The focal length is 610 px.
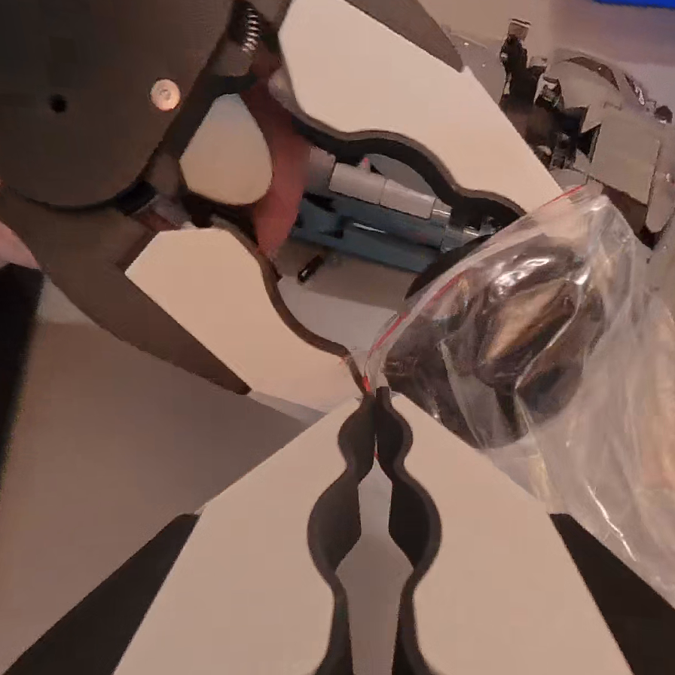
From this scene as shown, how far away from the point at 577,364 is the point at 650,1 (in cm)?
38.5

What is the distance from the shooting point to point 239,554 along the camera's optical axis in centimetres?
8.3

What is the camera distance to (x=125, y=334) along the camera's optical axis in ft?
0.510

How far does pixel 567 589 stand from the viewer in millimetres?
74

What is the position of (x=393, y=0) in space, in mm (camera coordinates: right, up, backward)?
(14, 72, -153)

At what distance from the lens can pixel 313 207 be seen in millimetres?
313

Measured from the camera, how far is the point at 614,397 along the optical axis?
0.473 ft

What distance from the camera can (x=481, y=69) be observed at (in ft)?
0.997

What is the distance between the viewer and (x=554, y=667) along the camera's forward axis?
0.063 meters

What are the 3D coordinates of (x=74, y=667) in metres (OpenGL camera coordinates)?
(-0.030, -0.039, -0.066)

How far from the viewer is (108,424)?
0.290m

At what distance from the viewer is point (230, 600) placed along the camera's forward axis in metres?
0.075

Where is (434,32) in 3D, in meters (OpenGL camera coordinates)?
(0.023, 0.066, -0.154)
